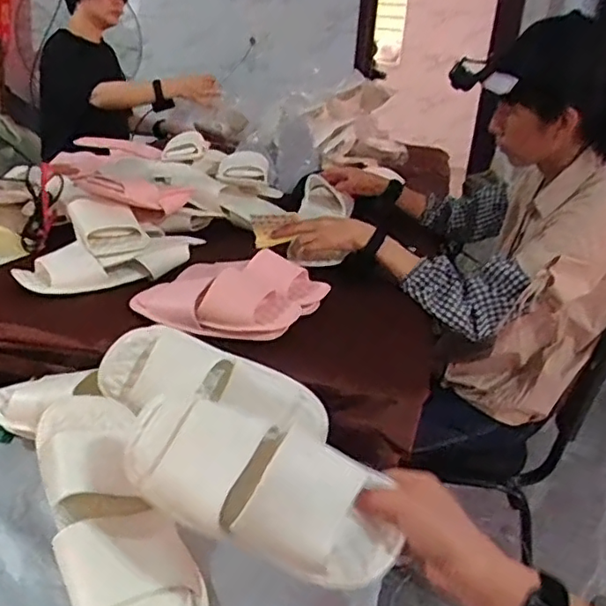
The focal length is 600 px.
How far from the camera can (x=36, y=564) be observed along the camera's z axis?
0.576 m

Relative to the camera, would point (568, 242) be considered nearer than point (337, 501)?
No

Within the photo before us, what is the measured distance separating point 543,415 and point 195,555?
77.5cm

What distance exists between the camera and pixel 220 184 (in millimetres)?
1251

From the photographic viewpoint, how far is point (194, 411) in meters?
0.542

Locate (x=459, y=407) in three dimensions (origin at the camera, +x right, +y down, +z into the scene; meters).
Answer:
(0.305, 0.203, 1.179)

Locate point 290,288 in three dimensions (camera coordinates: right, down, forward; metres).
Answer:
(-0.019, -0.022, 0.896)

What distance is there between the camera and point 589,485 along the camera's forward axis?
1972 mm

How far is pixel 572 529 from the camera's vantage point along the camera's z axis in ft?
6.639

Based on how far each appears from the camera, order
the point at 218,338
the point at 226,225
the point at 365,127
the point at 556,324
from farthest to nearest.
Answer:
the point at 365,127 > the point at 226,225 > the point at 556,324 > the point at 218,338

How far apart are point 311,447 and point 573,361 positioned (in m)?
0.738

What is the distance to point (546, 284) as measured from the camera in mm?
973

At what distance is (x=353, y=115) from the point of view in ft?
5.740

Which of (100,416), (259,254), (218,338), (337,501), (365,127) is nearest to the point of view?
(337,501)

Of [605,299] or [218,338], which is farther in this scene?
[605,299]

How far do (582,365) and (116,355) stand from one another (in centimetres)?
78.8

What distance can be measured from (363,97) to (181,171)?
2.317 feet

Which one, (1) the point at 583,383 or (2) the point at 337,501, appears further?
(1) the point at 583,383

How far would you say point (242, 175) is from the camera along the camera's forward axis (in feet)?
4.213

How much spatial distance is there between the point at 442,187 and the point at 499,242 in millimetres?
674

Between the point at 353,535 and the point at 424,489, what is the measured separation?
0.068 metres

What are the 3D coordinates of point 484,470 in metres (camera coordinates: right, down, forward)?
(0.362, 0.334, 1.202)

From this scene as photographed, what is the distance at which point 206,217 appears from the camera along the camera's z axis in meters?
1.186
